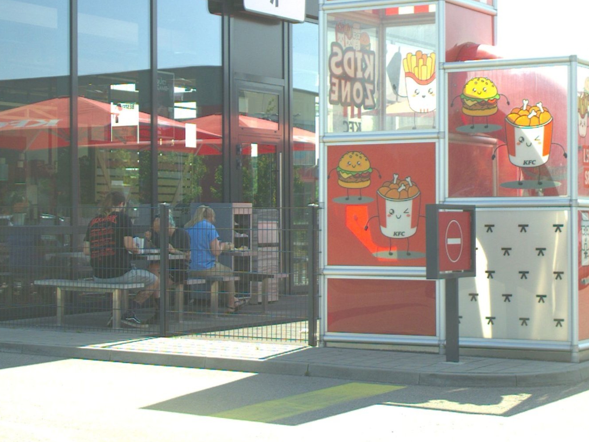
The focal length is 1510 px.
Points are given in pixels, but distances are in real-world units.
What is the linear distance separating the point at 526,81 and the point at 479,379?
2.98 meters

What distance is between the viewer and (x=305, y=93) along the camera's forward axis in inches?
864

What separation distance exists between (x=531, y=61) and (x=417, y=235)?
1.83m

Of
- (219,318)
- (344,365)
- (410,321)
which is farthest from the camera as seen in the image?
(219,318)

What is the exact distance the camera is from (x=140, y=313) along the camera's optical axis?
15.8 meters

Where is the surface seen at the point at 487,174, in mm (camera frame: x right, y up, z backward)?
(1759, 421, -13853)

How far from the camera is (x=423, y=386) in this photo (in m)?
11.8

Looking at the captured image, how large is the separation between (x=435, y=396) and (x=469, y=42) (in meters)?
3.58

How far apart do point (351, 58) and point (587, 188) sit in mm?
2755

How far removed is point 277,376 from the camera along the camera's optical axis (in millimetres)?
12471

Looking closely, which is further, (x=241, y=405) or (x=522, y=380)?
(x=522, y=380)

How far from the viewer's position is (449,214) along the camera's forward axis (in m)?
13.1

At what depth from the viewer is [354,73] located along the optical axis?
1423 cm

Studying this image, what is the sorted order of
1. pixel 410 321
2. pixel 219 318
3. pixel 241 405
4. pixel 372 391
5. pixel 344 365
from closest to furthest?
pixel 241 405 → pixel 372 391 → pixel 344 365 → pixel 410 321 → pixel 219 318

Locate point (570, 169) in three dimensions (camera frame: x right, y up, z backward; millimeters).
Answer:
(2448, 453, -13505)

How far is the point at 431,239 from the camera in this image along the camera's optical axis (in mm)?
13377

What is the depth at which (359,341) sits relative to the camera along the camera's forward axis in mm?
13701

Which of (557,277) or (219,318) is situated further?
(219,318)

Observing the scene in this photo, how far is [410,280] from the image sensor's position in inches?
529

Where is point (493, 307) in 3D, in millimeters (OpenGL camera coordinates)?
(1708, -740, -13067)

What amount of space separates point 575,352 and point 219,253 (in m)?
5.75

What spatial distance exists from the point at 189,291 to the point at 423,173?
13.7ft

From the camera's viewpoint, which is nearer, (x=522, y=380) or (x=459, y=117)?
(x=522, y=380)
